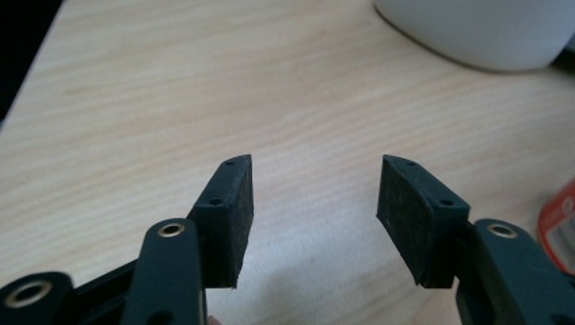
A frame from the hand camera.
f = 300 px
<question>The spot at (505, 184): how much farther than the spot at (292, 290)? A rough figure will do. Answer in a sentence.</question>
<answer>Compared with the spot at (292, 290), the spot at (505, 184) is farther from the lens by 2 centimeters.</answer>
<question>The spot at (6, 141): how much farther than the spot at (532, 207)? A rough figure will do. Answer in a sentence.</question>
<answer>Compared with the spot at (532, 207), the spot at (6, 141) is farther from the lens by 6 centimeters.</answer>
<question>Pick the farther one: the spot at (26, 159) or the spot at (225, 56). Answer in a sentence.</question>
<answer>Given the spot at (26, 159) and the spot at (225, 56), the farther one from the lens is the spot at (225, 56).</answer>
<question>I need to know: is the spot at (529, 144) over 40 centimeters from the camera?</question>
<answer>No</answer>
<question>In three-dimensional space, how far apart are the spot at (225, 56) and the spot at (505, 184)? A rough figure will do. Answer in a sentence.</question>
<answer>The real-world distance between the spot at (225, 56) and the spot at (505, 184) is approximately 21 centimeters.</answer>
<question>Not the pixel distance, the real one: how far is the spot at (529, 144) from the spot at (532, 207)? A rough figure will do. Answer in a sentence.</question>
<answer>As the crow flies, the spot at (529, 144) to the spot at (532, 207) is 4 centimeters.</answer>
